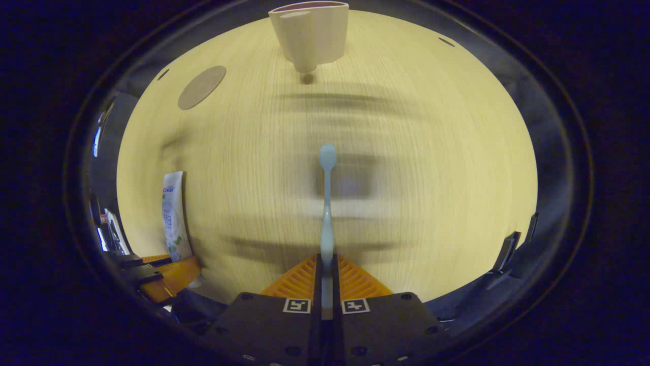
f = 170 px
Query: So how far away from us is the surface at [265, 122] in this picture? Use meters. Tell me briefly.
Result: The camera is 0.145 m from the surface at [265, 122].
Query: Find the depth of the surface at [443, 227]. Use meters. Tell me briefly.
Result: Depth: 0.138 m.
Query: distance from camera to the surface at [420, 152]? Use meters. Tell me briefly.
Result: 0.140 m from the camera.
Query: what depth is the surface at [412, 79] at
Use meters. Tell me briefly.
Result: Roughly 0.142 m.
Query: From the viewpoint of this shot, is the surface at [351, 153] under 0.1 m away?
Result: No
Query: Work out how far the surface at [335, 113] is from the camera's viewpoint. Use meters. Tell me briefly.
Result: The camera is 0.144 m from the surface at [335, 113].
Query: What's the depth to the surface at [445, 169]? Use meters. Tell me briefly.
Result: I'd estimate 0.139 m.
